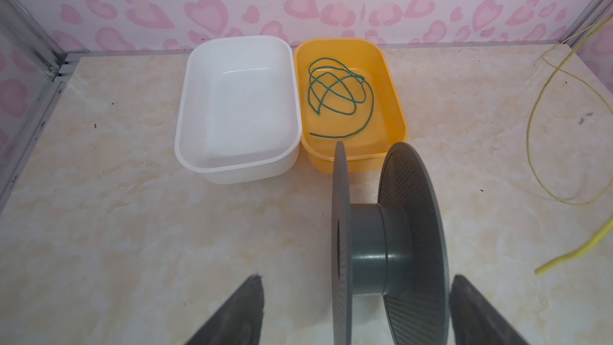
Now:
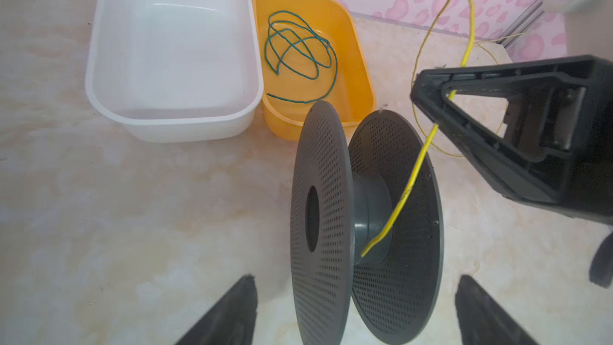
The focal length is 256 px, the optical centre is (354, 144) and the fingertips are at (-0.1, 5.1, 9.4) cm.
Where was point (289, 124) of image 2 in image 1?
[324, 160]
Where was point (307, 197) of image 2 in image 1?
[336, 228]
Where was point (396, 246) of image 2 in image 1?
[417, 276]
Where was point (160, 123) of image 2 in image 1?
[223, 169]
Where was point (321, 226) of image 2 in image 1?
[340, 256]
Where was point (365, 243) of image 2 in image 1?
[384, 273]
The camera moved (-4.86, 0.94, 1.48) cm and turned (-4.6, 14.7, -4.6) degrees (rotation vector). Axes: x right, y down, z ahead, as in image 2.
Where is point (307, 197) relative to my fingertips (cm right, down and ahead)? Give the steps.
Match in image 1: (336, 228)
Lens distortion: small
With the camera's turn undone = (336, 228) rotated by (4.6, -14.7, 4.6) degrees = (262, 205)
Disparity in x = 262 - 307 = -45 px
Pixels from centre = 262 - 354 = -92 px
Depth = (focal length × move right - pixels from centre × move ahead) / disparity = (256 × (-4.86) - (-92) × 1.48) / (-45) = (-1244.16 - (-136.16)) / (-45) = -1108 / (-45) = 24.6 cm
Right of the camera ≈ -4.5 cm
Down from the camera ≈ 4.8 cm
Offset = (right, down, depth) - fingertips = (-4.5, 4.8, 24.6) - (-0.1, 5.1, 9.4) = (-4.4, -0.3, 15.2) cm
If I closed now, would that point be between the fingertips? no
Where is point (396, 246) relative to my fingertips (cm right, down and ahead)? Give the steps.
Match in image 1: (417, 276)
Lens distortion: small
With the camera's turn undone = (417, 276) rotated by (4.6, -14.7, 4.6) degrees = (340, 250)
Disparity in x = 340 - 396 = -56 px
Pixels from centre = 340 - 354 = -14 px
Depth = (focal length × move right - pixels from centre × move ahead) / disparity = (256 × (-4.86) - (-14) × 1.48) / (-56) = (-1244.16 - (-20.72)) / (-56) = -1223.44 / (-56) = 21.8 cm
Right of the camera ≈ 3.6 cm
Down from the camera ≈ 8.2 cm
Offset = (right, down, depth) - fingertips = (3.6, 8.2, 21.8) - (-0.1, 5.1, 9.4) = (3.7, 3.1, 12.4) cm
If I closed now, would that point be between the fingertips? no
